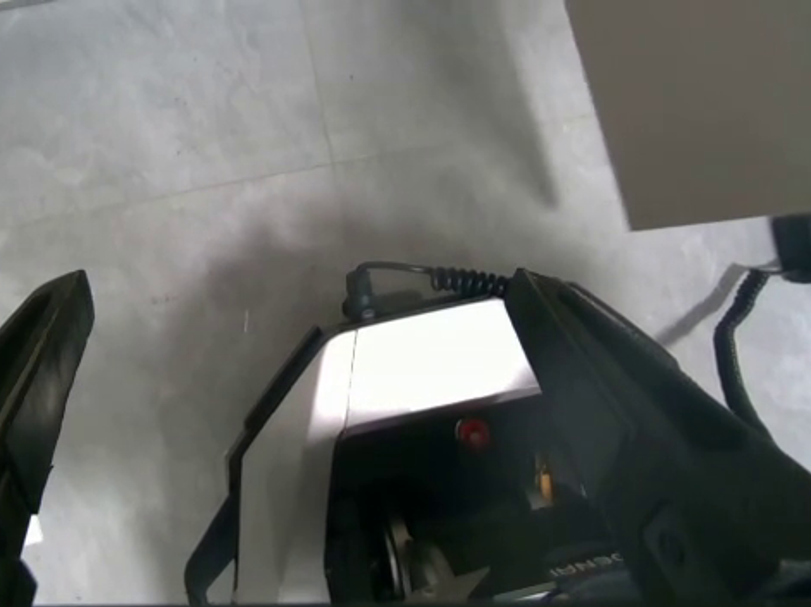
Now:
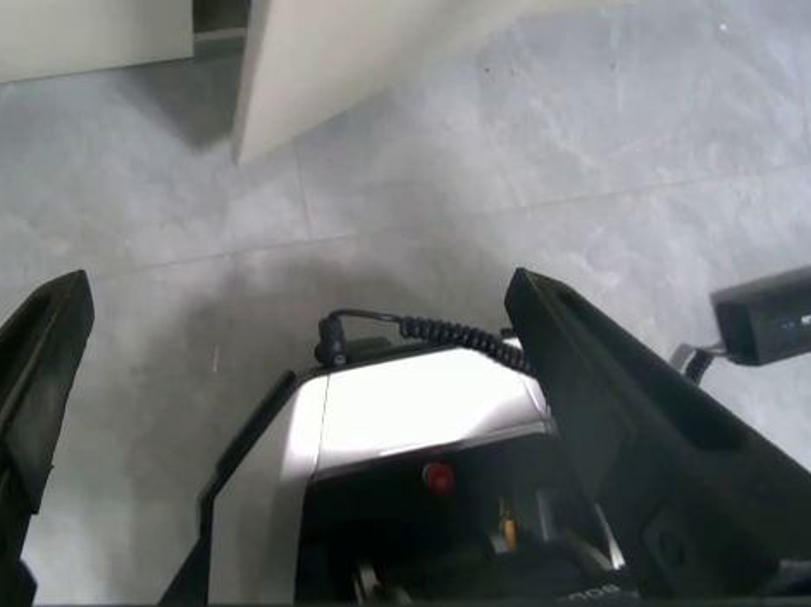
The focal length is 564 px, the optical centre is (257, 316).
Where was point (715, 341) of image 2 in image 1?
[769, 258]
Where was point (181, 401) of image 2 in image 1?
[204, 332]
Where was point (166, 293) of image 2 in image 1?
[184, 222]
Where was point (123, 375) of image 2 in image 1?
[145, 307]
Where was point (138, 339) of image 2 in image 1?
[159, 270]
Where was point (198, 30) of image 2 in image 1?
out of view
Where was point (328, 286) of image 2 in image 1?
[351, 210]
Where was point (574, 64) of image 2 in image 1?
out of view
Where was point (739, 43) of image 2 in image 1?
out of view
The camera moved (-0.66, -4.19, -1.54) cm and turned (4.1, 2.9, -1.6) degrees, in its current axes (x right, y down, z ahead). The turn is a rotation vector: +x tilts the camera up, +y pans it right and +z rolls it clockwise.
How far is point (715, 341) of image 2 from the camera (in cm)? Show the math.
Same point in image 1: (769, 258)
Lens distortion: too large to triangulate
Depth by eye ≈ 82.3 cm
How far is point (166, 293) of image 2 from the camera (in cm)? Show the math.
Same point in image 1: (184, 222)
Lens distortion: small
Corrected for the turn = (184, 222) rotated by (-4.1, -2.9, 1.6) degrees = (158, 260)
Shift in y = 260 − 293 = -33 px
Pixels from centre = 260 − 316 = -56 px
Depth = (focal length × move down − pixels from centre × move ahead) / shift = (564 × (-4.19) − (-56) × (-1.54)) / (-33) = (-2363.16 − 86.24) / (-33) = -2449.4 / (-33) = 74.2 cm
